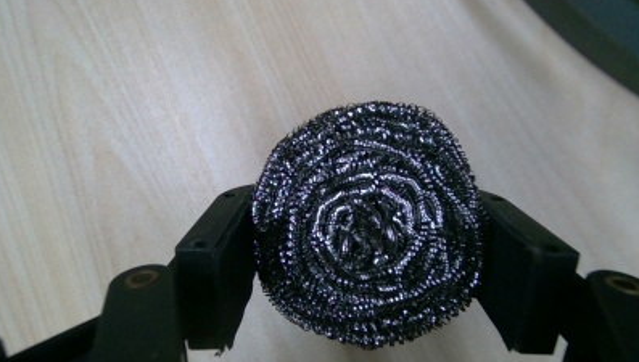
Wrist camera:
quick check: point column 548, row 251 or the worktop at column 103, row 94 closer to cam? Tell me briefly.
Going with point column 548, row 251.
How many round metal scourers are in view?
There is one round metal scourer in view.
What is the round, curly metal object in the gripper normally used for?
It is normally used for scrubbing stuck-on food and grime off pots and pans.
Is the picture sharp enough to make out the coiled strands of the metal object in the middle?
Yes, the coiled strands can be made out clearly.
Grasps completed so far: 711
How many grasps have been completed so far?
So far, 711 grasps have been completed.
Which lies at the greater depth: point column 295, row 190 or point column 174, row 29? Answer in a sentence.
Point column 174, row 29 lies farther out.
